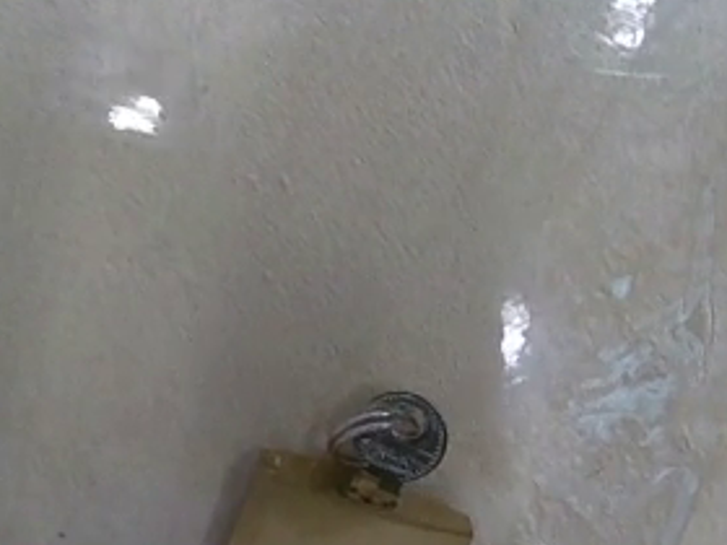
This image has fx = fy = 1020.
- Work out how far the surface at <543, 94> is from the camera's viewpoint.
1) 8.8 cm
2) 15.5 cm
- 2
- What is the direct line distance between the surface at <720, 312> and the surface at <668, 123>?
1) 0.6 cm
2) 1.8 cm
3) 1.1 cm
4) 3.2 cm
- 4
- How far off is the surface at <684, 517> from the surface at <543, 94>?
1) 13.6 cm
2) 43.2 cm
3) 7.6 cm
4) 24.2 cm
- 3
- Looking at this photo, what's the depth of the surface at <484, 151>?
1) 9.4 cm
2) 15.6 cm
3) 3.4 cm
4) 5.6 cm
- 2
- Tell me the distance from the viewpoint to the surface at <668, 123>.
1) 9.9 cm
2) 15.7 cm
- 2
- Depth to the surface at <289, 372>, please.
1) 30.4 cm
2) 4.6 cm
3) 16.2 cm
4) 8.6 cm
- 3
- For this image, determine the depth of the surface at <720, 312>.
1) 49.4 cm
2) 28.5 cm
3) 16.5 cm
4) 85.4 cm
- 3
- Give me the depth of the surface at <684, 517>.
1) 7.0 cm
2) 17.3 cm
3) 11.0 cm
4) 4.4 cm
- 2
